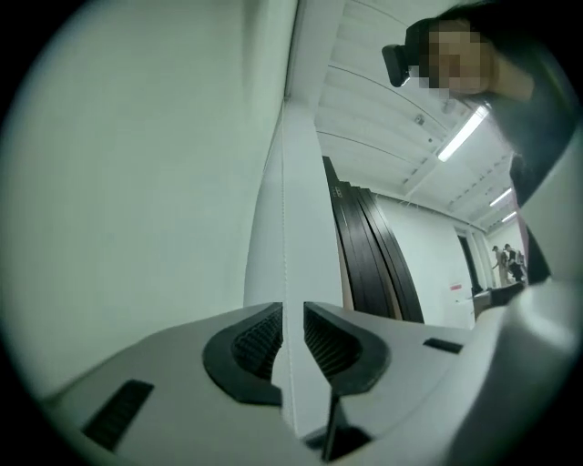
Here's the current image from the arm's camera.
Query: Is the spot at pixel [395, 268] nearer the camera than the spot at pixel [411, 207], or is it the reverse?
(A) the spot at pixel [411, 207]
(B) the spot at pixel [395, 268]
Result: (B) the spot at pixel [395, 268]
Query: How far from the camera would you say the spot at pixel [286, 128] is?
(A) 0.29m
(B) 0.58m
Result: (B) 0.58m
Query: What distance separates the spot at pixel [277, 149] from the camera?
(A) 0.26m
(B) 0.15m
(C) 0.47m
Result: (C) 0.47m
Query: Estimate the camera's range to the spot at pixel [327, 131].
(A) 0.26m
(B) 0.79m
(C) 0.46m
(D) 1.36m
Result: (D) 1.36m
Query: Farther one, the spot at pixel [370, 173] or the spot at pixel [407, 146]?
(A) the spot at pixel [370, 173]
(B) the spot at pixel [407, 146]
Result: (A) the spot at pixel [370, 173]
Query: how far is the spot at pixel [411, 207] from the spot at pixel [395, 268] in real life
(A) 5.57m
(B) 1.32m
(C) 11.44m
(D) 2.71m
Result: (D) 2.71m
